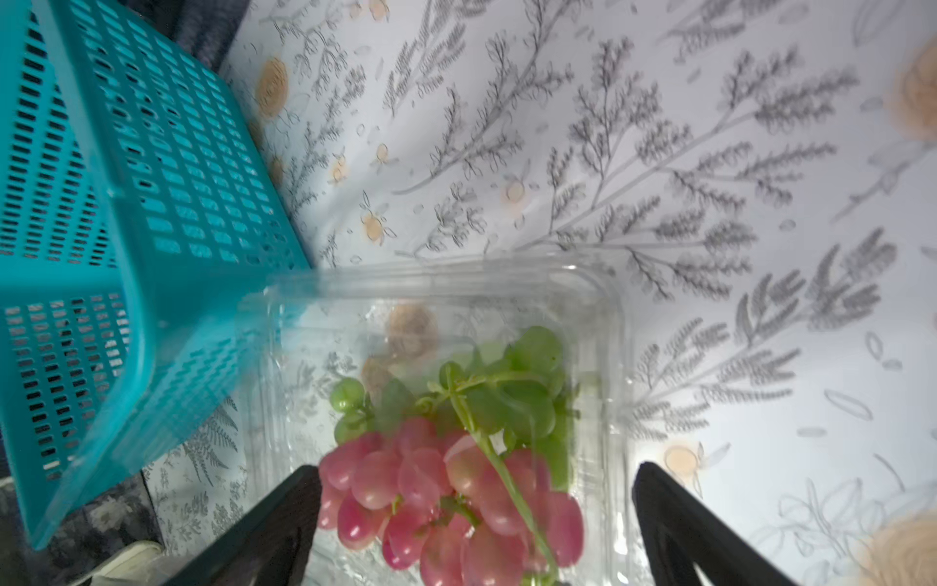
- Give the straight-line distance between the teal basket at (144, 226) and the tool tip.
- 16.5 centimeters
